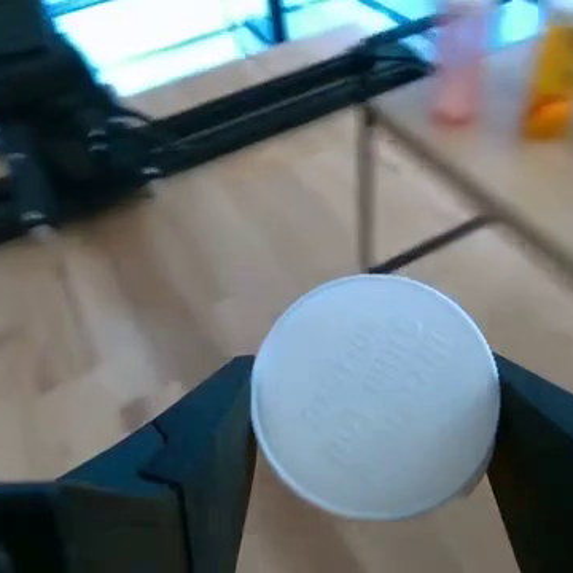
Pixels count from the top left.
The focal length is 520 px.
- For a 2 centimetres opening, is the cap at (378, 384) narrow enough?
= No.
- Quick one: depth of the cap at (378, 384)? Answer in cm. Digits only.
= 9.1
